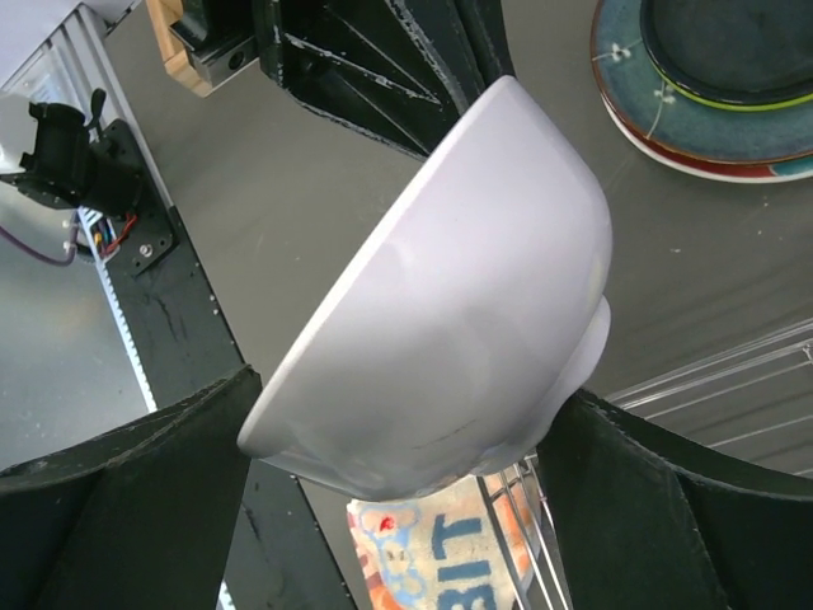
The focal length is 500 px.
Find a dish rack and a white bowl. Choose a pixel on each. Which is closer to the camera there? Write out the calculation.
Dish rack: at (738, 400), depth ≈ 34.2 cm
White bowl: at (436, 362), depth ≈ 8.9 cm
Comparison: 8.9 < 34.2
Closer: white bowl
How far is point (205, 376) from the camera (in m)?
0.510
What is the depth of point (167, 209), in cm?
56.2
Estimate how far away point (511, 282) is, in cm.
8.9
